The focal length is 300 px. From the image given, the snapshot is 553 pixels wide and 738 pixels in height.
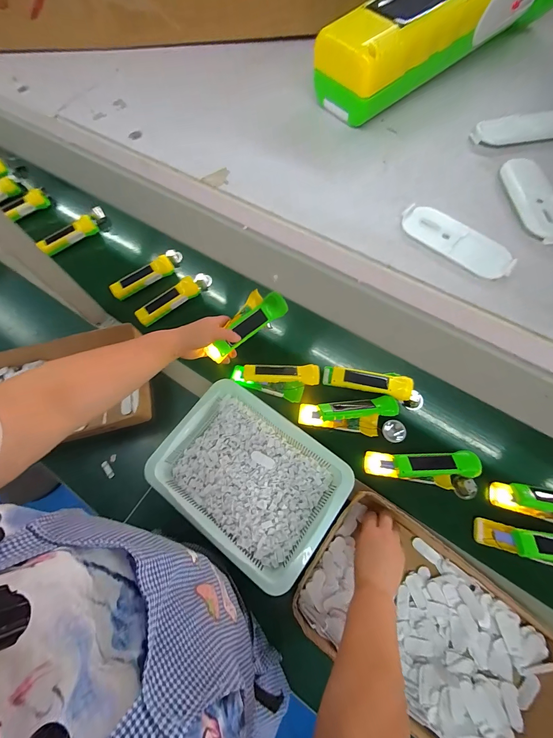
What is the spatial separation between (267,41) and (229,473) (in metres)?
0.57

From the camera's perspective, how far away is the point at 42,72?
0.746 ft

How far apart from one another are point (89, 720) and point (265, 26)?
45.0 cm

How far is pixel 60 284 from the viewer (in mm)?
649

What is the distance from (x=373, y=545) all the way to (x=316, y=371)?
342 mm

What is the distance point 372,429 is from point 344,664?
37.8 centimetres

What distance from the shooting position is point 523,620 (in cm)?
50.4

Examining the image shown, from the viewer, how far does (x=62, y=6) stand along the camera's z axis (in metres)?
0.19

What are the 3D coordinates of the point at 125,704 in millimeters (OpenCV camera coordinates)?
(-97, 216, 194)

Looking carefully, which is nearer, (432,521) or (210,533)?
(210,533)

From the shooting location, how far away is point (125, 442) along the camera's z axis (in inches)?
27.74

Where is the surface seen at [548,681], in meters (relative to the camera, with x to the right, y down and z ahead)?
(0.423, 0.486, 0.468)

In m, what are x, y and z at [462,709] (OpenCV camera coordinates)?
(0.280, 0.513, 0.454)

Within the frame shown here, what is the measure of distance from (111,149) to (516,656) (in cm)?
81.8

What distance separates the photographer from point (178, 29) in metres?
0.20

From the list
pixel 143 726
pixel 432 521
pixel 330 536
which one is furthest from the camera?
pixel 432 521

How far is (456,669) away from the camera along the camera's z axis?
479 millimetres

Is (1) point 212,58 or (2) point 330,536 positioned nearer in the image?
(1) point 212,58

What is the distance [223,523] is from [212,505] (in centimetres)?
3.7

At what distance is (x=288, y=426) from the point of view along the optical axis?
1.894 feet

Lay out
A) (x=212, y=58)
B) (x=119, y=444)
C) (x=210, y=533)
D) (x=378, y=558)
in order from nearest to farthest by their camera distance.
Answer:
(x=212, y=58) → (x=378, y=558) → (x=210, y=533) → (x=119, y=444)

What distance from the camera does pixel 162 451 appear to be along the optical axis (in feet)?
1.82

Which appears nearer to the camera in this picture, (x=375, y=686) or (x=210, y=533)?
(x=375, y=686)
